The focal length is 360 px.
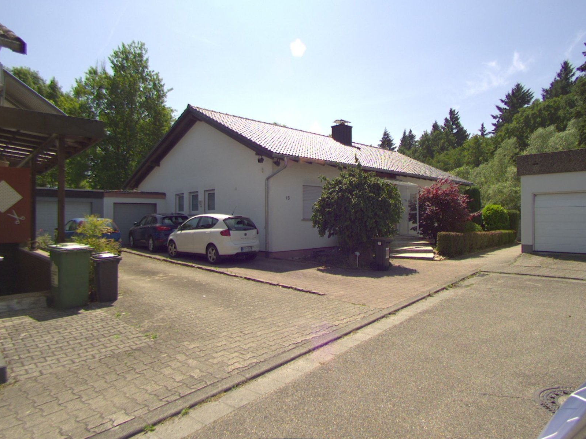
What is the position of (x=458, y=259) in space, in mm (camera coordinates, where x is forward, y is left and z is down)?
(13194, -5975, 1379)

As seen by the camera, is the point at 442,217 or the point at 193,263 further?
the point at 442,217

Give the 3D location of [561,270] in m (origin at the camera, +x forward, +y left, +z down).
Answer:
(10.07, -7.38, 1.35)

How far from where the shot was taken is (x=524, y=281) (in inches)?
347

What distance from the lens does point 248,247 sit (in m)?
11.8

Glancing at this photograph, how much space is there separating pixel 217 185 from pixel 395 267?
8.50 meters

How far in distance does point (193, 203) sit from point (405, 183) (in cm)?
1176

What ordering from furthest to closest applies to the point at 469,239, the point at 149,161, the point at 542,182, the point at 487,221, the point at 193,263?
the point at 487,221 → the point at 149,161 → the point at 469,239 → the point at 542,182 → the point at 193,263

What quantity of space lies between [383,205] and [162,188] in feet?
44.6

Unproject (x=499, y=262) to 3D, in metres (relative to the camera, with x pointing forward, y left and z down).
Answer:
(12.23, -6.91, 1.37)

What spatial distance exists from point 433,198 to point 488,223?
31.8 ft

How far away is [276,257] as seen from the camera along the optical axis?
42.7 ft

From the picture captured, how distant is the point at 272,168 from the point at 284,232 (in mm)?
2272

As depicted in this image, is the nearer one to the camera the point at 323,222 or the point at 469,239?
the point at 323,222

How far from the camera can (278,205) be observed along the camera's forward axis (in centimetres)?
1325

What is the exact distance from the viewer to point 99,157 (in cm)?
3119

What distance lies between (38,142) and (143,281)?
170 inches

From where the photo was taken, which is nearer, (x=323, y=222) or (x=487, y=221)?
(x=323, y=222)

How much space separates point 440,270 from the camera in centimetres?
1031

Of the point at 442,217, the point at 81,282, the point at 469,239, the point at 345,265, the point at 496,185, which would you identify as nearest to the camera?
the point at 81,282

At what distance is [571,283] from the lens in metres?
8.37

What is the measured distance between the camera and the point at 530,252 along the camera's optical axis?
13369 mm

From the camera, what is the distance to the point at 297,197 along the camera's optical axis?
547 inches
